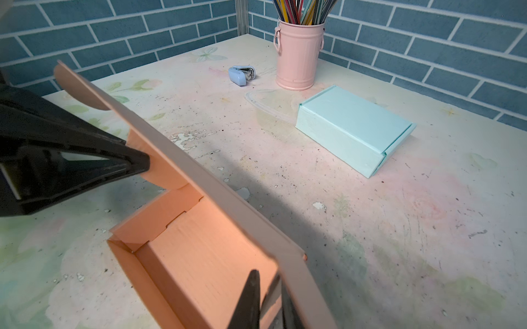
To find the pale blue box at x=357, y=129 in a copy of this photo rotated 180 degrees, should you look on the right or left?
left

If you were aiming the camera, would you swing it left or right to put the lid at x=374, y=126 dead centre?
right

